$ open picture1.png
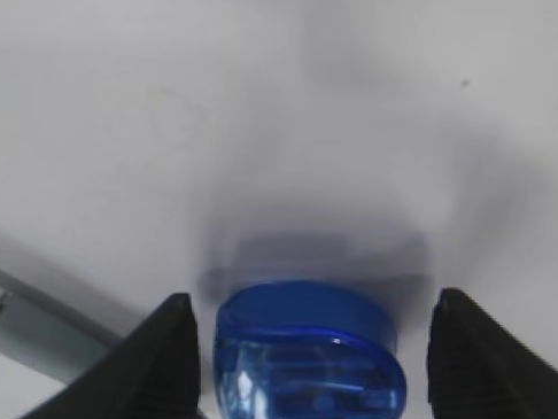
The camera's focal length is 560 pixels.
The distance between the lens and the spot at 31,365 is 128 millimetres.
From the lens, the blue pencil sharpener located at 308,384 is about 117 millimetres away.
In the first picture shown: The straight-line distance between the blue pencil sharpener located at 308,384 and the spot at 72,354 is 53 millimetres.
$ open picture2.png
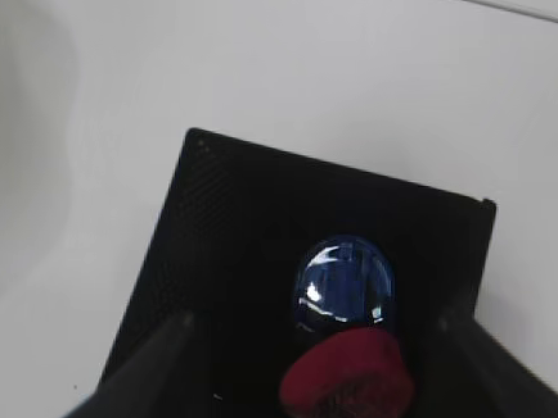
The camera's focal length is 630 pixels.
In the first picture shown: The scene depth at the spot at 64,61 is 109 millimetres.
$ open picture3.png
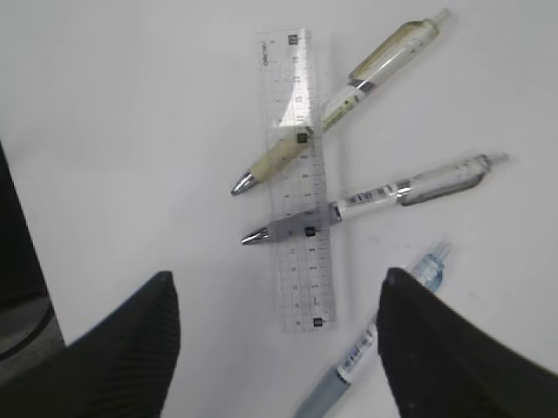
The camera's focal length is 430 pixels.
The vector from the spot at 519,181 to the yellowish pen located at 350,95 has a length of 104 millimetres.
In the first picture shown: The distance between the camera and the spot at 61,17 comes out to 106 millimetres.
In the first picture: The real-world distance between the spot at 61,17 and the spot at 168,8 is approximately 20 millimetres.
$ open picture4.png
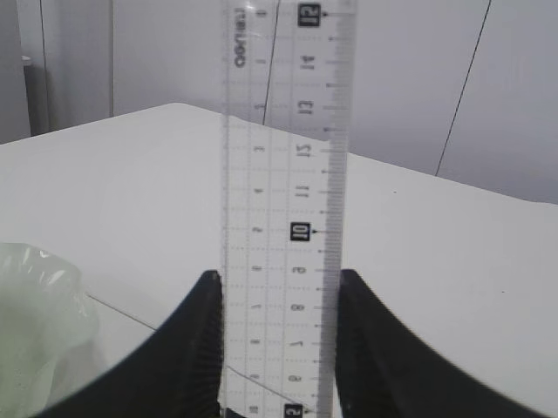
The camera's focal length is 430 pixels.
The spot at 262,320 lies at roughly 101 millimetres from the camera.
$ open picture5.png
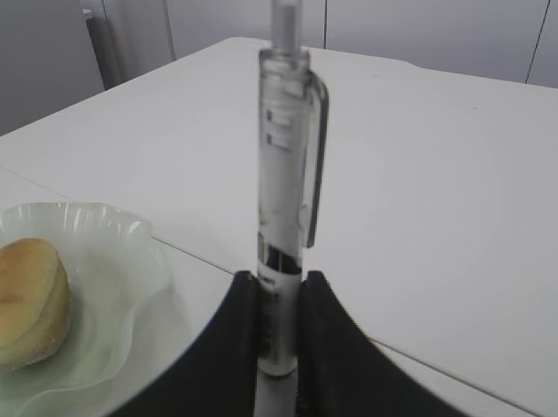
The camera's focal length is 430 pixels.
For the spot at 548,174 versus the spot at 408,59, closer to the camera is the spot at 548,174.
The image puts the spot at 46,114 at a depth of 1241 millimetres.
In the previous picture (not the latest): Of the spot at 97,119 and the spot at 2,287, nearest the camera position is the spot at 2,287.
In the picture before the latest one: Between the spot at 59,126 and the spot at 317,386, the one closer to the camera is the spot at 317,386.
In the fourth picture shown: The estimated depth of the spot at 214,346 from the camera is 96 millimetres.
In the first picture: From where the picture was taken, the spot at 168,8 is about 104 millimetres away.
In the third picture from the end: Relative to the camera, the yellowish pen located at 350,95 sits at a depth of 221 millimetres.
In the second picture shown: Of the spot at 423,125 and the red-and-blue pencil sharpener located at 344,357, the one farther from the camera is the spot at 423,125.
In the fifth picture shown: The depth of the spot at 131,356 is 327 millimetres.
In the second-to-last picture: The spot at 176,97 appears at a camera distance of 1080 millimetres.
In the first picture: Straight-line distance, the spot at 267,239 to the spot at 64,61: 53 millimetres.
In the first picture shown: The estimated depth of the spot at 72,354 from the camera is 128 millimetres.
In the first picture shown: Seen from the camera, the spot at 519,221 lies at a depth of 118 millimetres.
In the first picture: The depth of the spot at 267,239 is 123 millimetres.
